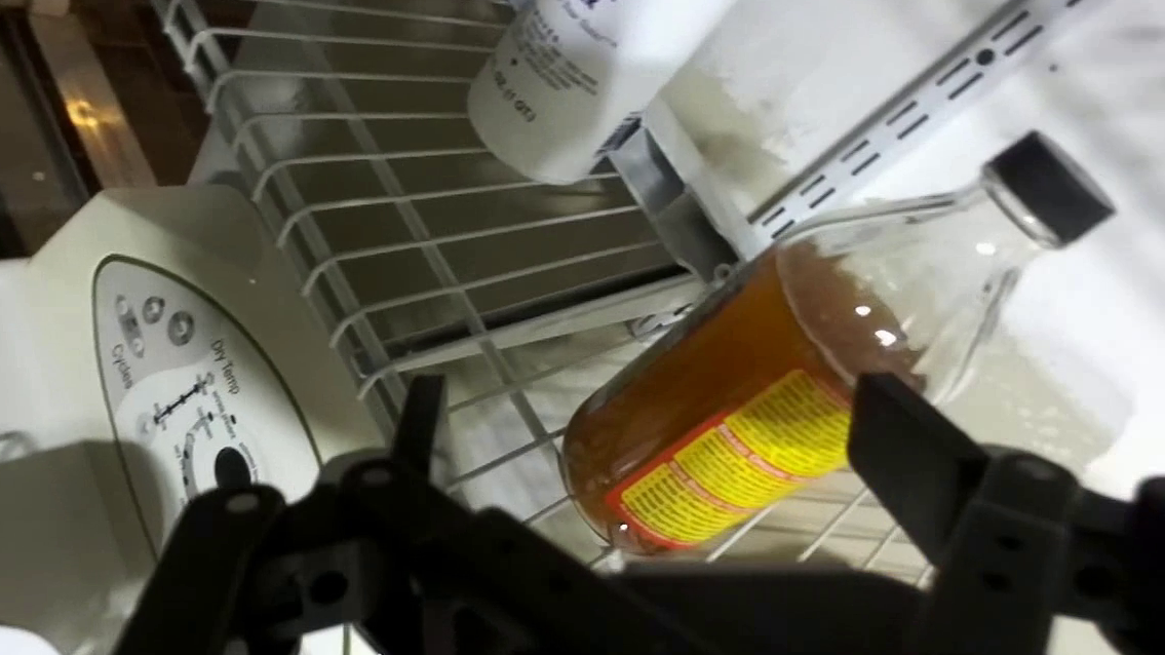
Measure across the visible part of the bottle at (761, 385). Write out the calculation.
True span ≈ 17.8 cm
Edge pixels: (576, 504), (1085, 177)
Span in pixels = √((1085 - 576)² + (504 - 177)²) = 605 px
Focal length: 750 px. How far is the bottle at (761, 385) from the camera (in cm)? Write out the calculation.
Distance = focal length · true span / span in pixels = 750 · 17.8 / 605 = 22.1 cm
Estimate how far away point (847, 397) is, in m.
0.212
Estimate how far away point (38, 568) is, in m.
0.440
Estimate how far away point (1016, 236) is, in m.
0.201
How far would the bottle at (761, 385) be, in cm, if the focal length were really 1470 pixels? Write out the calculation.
Distance = focal length · true span / span in pixels = 1470 · 17.8 / 605 = 43.2 cm
